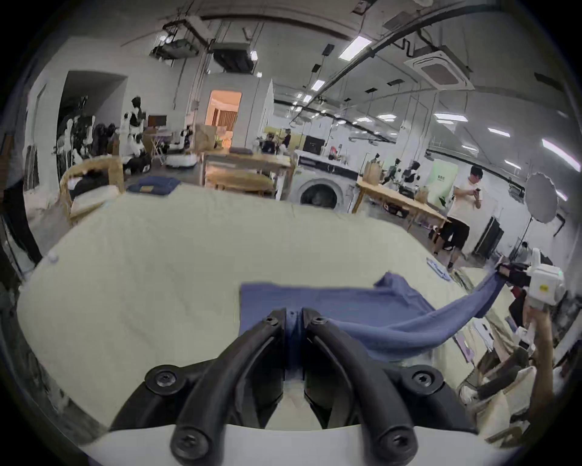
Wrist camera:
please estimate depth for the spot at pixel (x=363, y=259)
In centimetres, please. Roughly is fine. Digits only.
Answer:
68
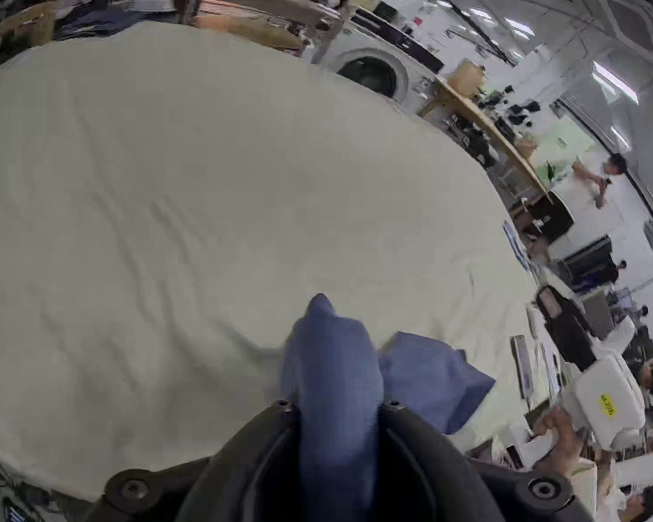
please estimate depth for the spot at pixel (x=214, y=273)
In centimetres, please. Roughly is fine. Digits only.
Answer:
25
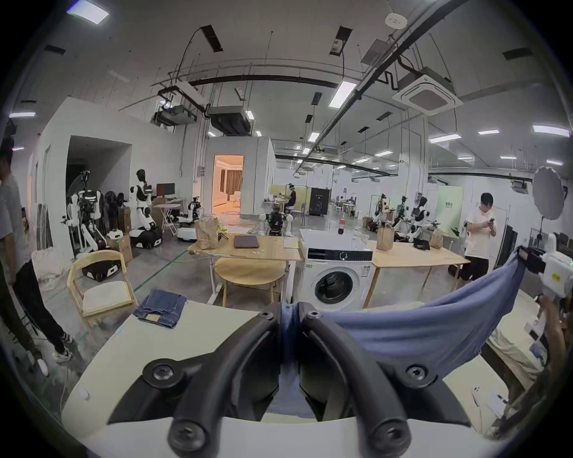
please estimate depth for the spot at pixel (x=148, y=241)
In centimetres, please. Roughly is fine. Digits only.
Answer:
253
